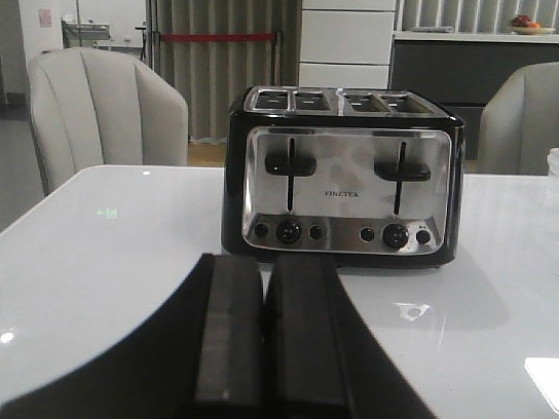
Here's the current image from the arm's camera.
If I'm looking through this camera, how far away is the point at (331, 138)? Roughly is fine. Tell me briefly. The camera is 0.5 m from the point at (331, 138).
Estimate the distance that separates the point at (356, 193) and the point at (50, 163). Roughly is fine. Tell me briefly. About 1.1 m apart.
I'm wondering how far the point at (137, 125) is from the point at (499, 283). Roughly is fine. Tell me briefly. That's roughly 1.3 m.
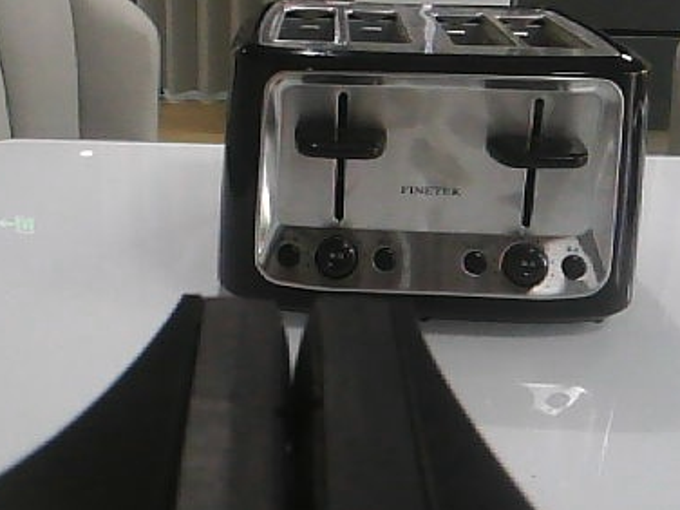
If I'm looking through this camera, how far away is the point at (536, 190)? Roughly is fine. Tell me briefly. The camera is 0.5 m from the point at (536, 190).
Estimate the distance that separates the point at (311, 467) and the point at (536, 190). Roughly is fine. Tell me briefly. About 0.5 m apart.
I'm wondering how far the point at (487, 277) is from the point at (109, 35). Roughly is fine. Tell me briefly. That's roughly 1.2 m.
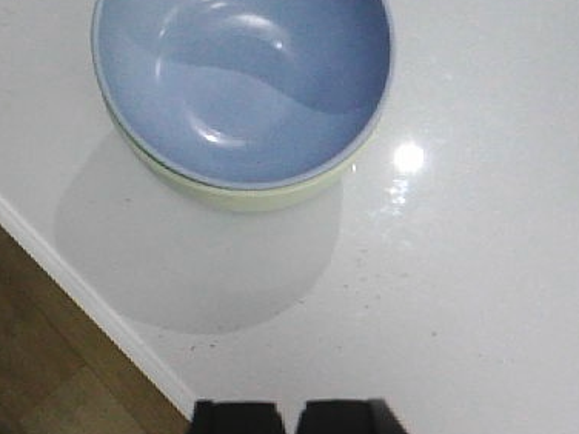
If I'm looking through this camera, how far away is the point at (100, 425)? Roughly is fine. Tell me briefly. The camera is 1.0 m from the point at (100, 425).
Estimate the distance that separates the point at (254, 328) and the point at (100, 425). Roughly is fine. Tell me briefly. About 0.7 m apart.
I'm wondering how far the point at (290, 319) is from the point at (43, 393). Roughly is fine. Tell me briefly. That's roughly 0.8 m.
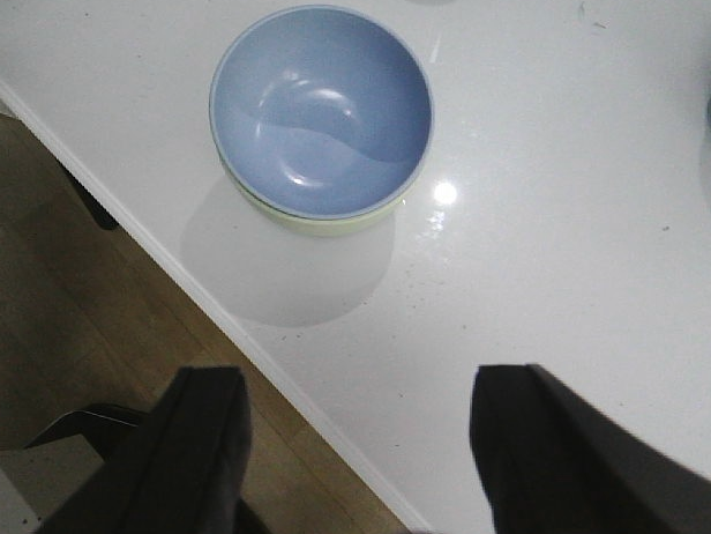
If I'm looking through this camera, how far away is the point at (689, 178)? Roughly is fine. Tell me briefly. The camera is 0.4 m from the point at (689, 178).
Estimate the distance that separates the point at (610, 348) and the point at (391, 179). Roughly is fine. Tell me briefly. About 0.2 m apart.
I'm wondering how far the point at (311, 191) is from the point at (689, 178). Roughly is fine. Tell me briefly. That's roughly 0.3 m.
